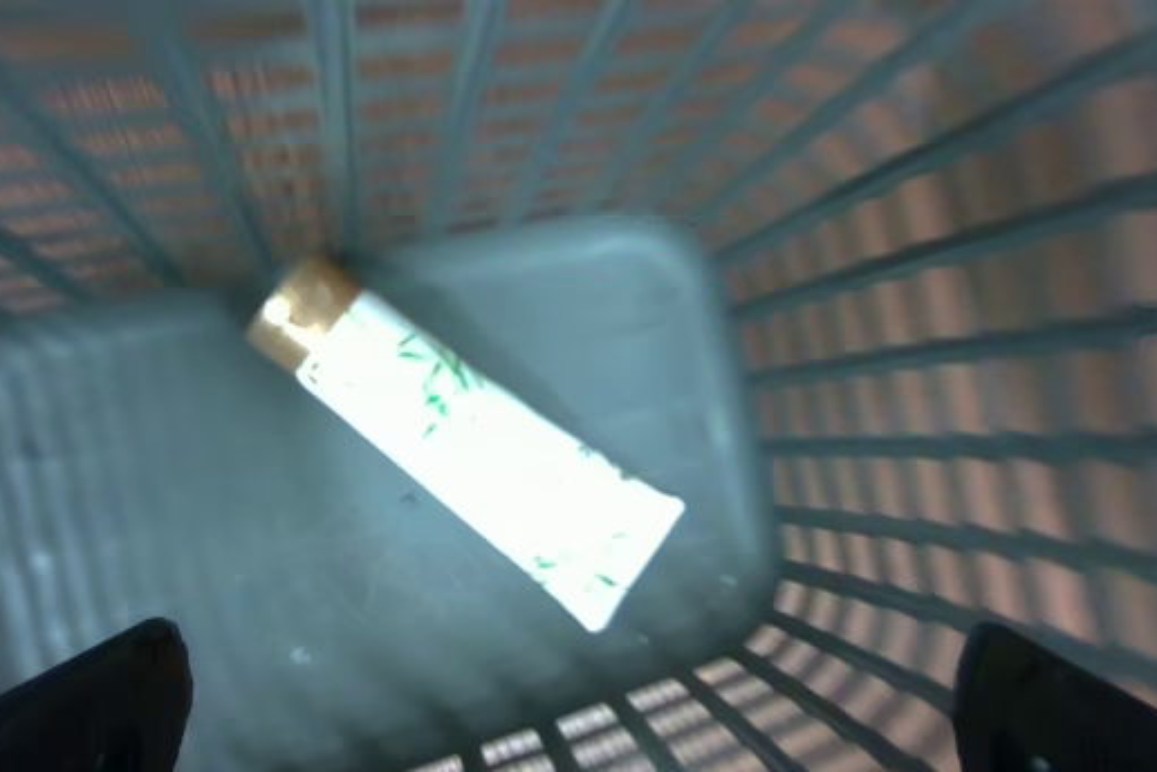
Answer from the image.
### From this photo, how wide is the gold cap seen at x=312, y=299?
1.0 inches

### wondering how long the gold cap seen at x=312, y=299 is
1.8 inches

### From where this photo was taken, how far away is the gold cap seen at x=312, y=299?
11.6 inches

